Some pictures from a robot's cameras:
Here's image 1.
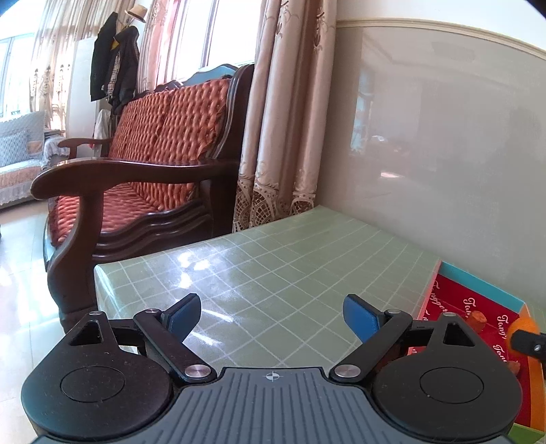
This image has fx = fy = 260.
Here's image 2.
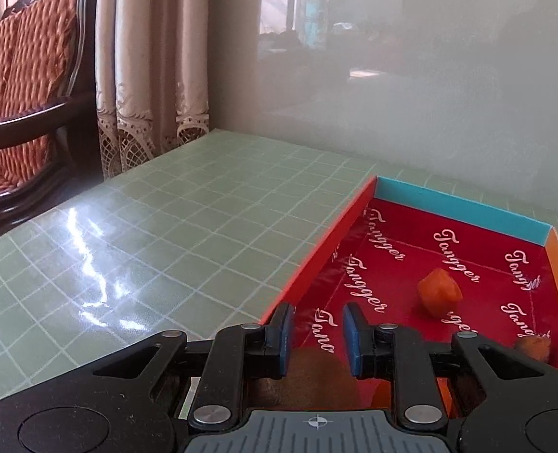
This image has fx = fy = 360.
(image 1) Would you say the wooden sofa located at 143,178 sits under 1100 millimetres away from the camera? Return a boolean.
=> true
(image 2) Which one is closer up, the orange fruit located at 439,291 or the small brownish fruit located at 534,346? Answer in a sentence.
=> Of the orange fruit located at 439,291 and the small brownish fruit located at 534,346, the camera is closer to the small brownish fruit.
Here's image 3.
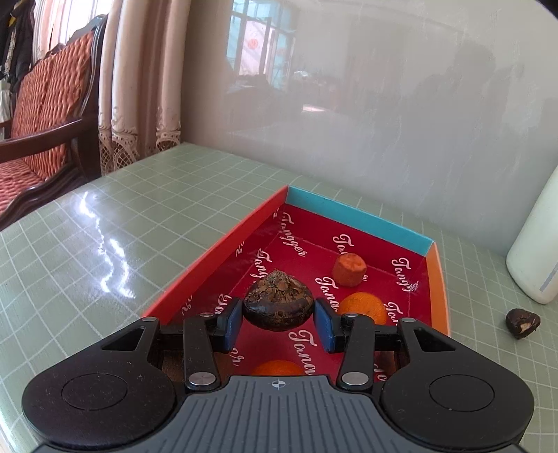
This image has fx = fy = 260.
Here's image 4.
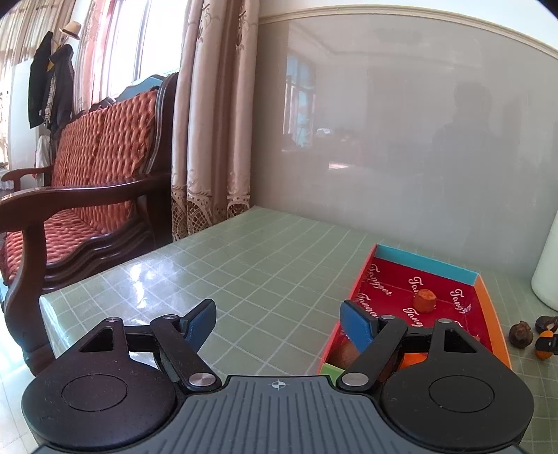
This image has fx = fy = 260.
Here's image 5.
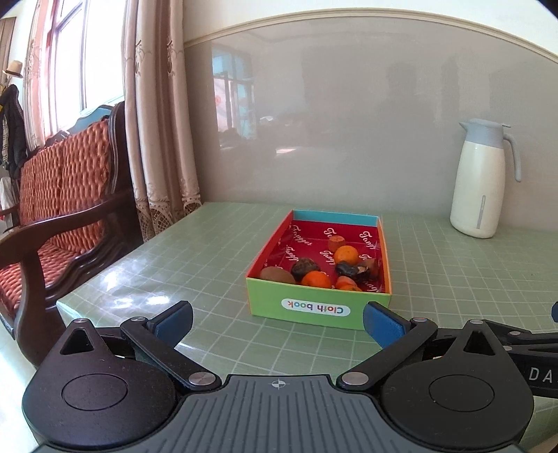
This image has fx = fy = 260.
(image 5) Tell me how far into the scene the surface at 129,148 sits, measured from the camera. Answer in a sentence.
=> The surface at 129,148 sits 613 millimetres from the camera.
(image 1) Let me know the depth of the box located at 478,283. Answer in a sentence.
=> The distance from the camera to the box located at 478,283 comes out to 260 millimetres.
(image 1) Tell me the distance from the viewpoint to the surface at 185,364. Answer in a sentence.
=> The surface at 185,364 sits 62 millimetres from the camera.
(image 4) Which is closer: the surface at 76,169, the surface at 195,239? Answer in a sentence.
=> Of the surface at 76,169 and the surface at 195,239, the shallower in depth is the surface at 195,239.
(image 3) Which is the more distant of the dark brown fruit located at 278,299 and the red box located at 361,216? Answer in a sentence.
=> Of the dark brown fruit located at 278,299 and the red box located at 361,216, the one with the larger depth is the red box.
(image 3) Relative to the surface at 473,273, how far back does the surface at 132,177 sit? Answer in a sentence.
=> Seen from the camera, the surface at 132,177 lies further off than the surface at 473,273 by about 62 millimetres.
